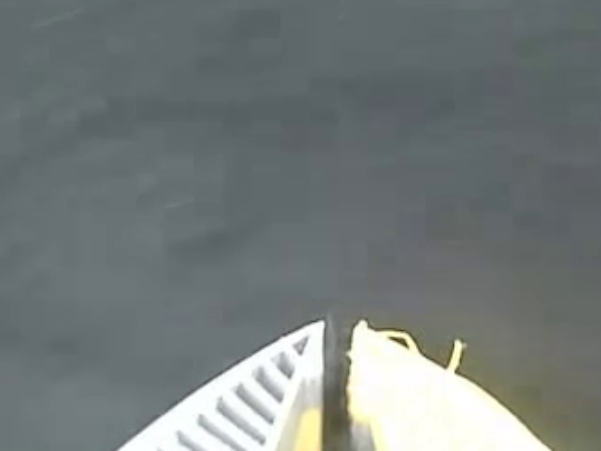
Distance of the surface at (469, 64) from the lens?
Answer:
14.9 cm.
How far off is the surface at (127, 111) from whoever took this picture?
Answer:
16.4 cm.
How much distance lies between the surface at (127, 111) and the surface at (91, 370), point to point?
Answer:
5.0 cm.
